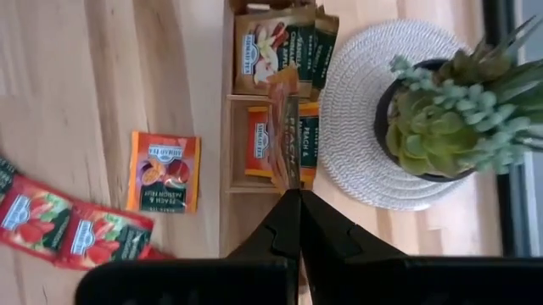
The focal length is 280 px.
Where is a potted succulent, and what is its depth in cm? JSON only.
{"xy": [459, 113], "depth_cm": 19.1}
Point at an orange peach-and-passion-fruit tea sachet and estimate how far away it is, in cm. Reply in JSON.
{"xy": [165, 163], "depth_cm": 26.5}
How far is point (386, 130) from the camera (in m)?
0.224
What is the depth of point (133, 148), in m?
0.263
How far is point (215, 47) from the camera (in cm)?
27.0
